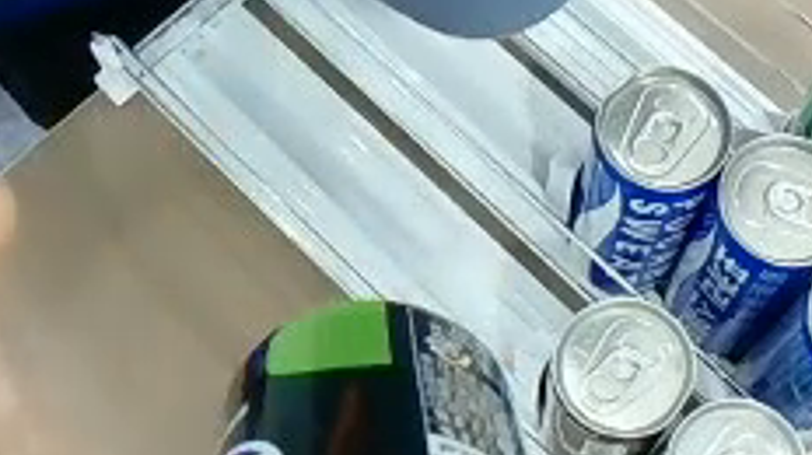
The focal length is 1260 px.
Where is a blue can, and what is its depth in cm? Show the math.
Position in the image: (782, 215)
Opposite edges: (716, 204), (804, 285)
Span in pixels = sqrt((804 - 716)^2 + (285 - 204)^2) = 120 px
Actual span ≈ 4.4 cm
Distance from the camera = focal length * actual span / span in pixels = 1260 * 4.4 / 120 = 46.2 cm
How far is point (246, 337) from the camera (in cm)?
58.2
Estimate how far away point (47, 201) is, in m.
0.613
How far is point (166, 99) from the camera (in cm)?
62.1
